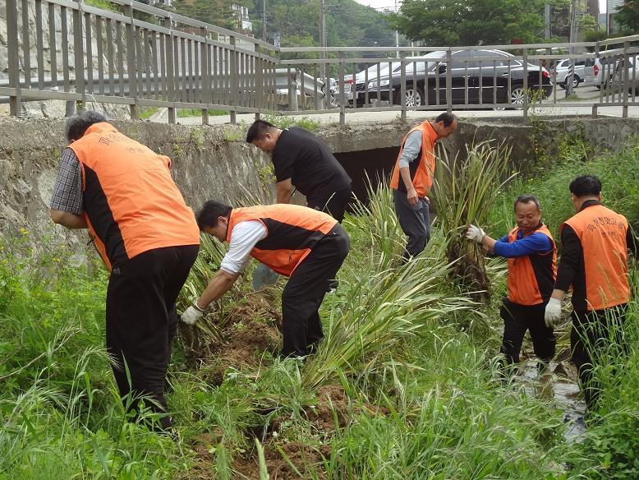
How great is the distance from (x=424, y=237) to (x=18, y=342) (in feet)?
14.8

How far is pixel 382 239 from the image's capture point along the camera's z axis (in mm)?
8039

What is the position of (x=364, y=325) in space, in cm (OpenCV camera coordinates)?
(28, 52, 552)

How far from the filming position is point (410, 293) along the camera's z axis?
617 centimetres

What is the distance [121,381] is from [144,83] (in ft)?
14.6

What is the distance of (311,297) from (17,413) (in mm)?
2049

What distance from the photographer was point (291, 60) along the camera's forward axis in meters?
13.0

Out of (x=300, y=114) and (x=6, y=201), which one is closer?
(x=6, y=201)

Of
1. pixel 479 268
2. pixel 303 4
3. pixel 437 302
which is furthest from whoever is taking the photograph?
pixel 303 4

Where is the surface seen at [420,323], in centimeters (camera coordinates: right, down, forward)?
(69, 57, 611)

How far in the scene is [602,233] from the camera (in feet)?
19.6

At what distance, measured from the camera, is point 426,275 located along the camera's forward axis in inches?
278

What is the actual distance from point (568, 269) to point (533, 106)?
7519 mm

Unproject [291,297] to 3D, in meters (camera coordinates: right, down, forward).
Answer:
(-0.16, 0.35, 5.38)

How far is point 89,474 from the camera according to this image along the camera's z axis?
143 inches

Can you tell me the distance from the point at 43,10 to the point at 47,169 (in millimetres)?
1560

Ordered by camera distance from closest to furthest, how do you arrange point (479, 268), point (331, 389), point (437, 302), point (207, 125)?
point (331, 389), point (437, 302), point (479, 268), point (207, 125)

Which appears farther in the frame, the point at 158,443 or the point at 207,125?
the point at 207,125

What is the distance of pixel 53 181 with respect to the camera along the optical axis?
6129 millimetres

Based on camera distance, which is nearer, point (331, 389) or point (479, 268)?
point (331, 389)

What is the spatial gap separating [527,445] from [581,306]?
1.92 meters

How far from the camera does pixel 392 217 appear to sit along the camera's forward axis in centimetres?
920

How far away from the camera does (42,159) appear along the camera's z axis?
602 cm
